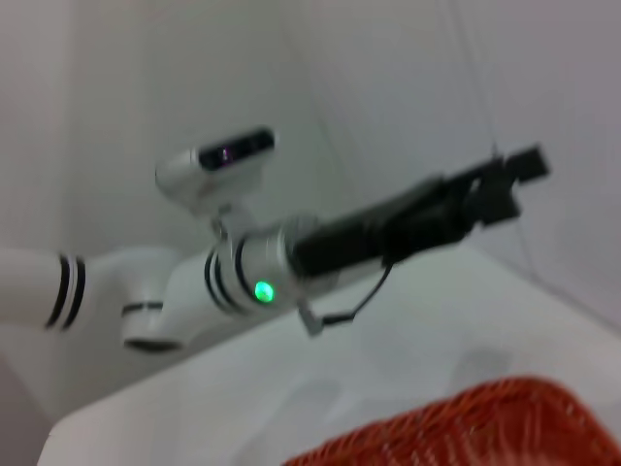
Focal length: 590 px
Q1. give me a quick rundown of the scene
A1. A white robot arm with a black gripper and a mounted camera reaches over a white surface, with a green light glowing on its wrist. Part of a red-orange plastic basket shows at the bottom right. The background is plain pale walls or panels, and the image is a bit blurry.

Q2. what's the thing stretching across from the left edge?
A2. It's a white robot arm with a black gripper on its end.

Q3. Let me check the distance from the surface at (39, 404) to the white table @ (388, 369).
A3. Approximately 60.1 centimetres

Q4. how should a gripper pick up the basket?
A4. Pinch it by the rim and lift slowly, keeping it level.

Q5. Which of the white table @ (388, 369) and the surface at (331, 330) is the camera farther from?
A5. The surface at (331, 330)

